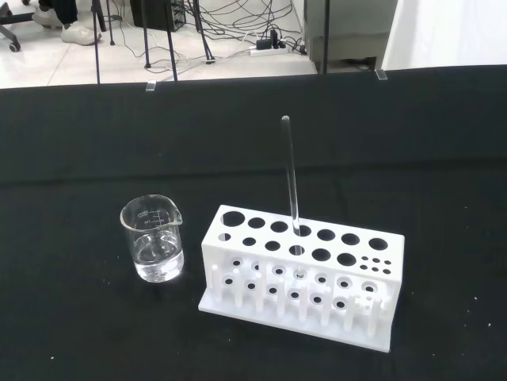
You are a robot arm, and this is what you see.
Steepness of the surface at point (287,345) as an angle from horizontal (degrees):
0
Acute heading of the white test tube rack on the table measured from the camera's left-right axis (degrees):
17
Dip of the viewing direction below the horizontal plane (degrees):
40
